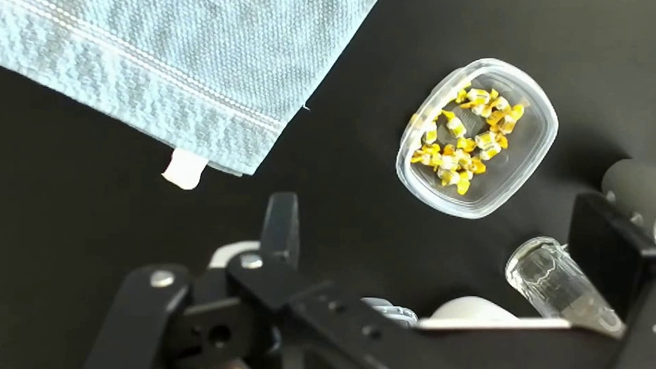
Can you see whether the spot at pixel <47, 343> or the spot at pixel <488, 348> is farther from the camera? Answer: The spot at pixel <47, 343>.
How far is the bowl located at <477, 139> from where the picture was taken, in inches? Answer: 24.2 inches.
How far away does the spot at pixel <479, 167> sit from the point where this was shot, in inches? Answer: 25.6 inches.
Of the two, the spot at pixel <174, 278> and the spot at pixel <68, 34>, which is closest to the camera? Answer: The spot at pixel <174, 278>.
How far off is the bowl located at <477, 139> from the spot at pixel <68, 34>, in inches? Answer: 17.7 inches.
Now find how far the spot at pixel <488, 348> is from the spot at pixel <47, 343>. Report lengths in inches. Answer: 25.3 inches.
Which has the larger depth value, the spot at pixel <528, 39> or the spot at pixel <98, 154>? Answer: The spot at pixel <528, 39>.
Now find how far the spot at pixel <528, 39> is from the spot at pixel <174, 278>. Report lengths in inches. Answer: 23.9 inches.
